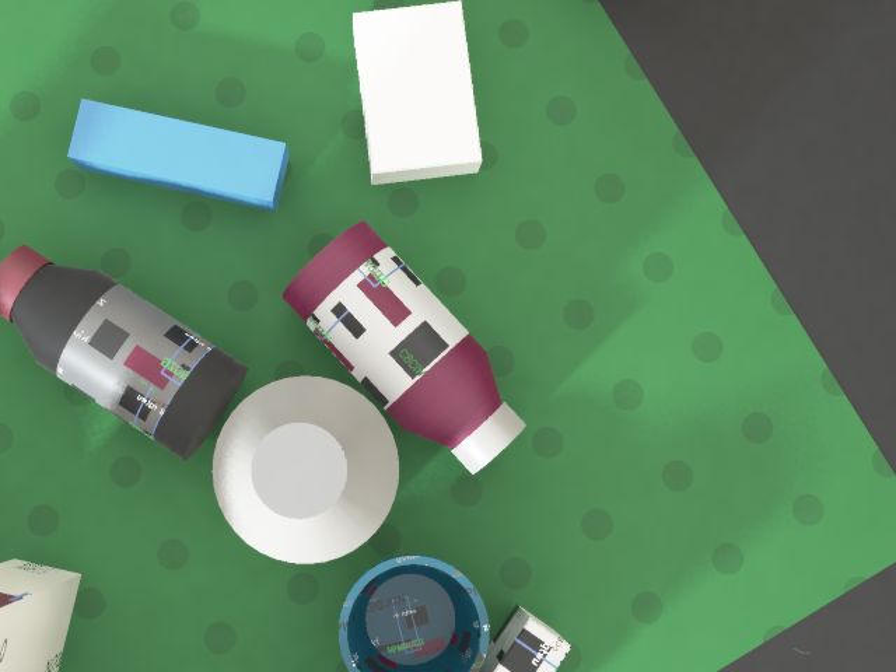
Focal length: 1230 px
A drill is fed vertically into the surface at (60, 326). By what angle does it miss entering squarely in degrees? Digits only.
11

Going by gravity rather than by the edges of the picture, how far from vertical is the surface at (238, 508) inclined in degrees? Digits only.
34

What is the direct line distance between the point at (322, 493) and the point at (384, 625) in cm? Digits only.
15.0

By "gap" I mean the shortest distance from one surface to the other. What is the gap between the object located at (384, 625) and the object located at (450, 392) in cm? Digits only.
3.7

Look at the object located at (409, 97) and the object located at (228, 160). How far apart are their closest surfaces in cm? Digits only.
3.5

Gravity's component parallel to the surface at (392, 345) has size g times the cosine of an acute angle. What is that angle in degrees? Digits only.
78

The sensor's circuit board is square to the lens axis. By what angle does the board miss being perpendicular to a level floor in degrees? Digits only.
83

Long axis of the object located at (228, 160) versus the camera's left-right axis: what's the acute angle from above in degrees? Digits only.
12

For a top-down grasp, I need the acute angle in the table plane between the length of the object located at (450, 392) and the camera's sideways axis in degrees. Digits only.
47

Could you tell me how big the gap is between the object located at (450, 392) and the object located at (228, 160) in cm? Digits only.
3.3

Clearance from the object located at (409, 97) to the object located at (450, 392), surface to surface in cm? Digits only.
2.1

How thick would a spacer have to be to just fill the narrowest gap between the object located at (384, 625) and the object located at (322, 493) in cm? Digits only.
1.3

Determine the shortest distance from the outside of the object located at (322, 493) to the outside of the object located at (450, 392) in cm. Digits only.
0.4

